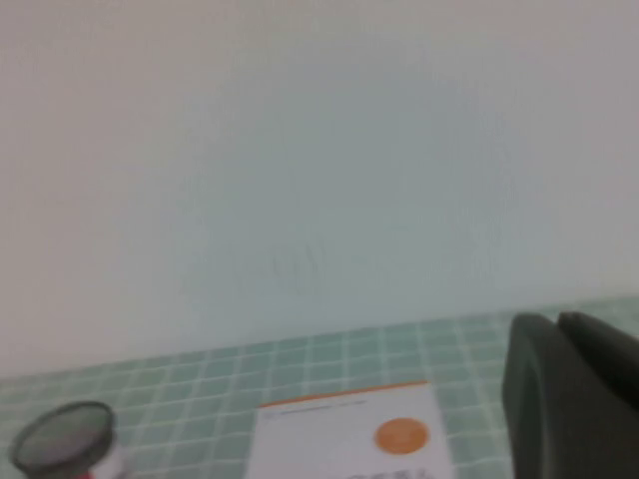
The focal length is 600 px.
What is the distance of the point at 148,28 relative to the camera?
65.9cm

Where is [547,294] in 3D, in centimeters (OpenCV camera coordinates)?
(29.5, 6.1, 76.0)

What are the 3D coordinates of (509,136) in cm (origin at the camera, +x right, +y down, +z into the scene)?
(22.2, -12.3, 68.0)

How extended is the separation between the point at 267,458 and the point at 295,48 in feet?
1.39

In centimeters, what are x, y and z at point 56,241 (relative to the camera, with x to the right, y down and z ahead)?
(-32.5, -0.5, 77.4)

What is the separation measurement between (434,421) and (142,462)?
0.31 m

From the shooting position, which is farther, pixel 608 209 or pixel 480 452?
pixel 608 209

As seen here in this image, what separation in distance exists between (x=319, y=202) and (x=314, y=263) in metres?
0.08

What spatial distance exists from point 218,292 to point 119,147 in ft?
0.72

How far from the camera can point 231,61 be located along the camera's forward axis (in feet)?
2.19

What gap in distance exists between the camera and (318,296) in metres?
0.78

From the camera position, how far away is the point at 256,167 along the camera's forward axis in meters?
0.71

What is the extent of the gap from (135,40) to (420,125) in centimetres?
32.9

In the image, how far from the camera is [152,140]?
709mm

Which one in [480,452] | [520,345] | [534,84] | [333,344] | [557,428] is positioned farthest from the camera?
[333,344]

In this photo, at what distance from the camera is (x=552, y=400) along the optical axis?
0.273 feet

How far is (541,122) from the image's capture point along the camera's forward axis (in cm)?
67.2

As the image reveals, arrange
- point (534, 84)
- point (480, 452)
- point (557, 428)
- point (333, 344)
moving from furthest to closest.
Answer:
point (333, 344) → point (534, 84) → point (480, 452) → point (557, 428)

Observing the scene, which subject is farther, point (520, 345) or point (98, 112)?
point (98, 112)

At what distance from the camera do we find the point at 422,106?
0.67 metres

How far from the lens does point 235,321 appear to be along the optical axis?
0.81 meters

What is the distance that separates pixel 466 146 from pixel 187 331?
0.43 m

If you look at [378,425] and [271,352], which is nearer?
[378,425]
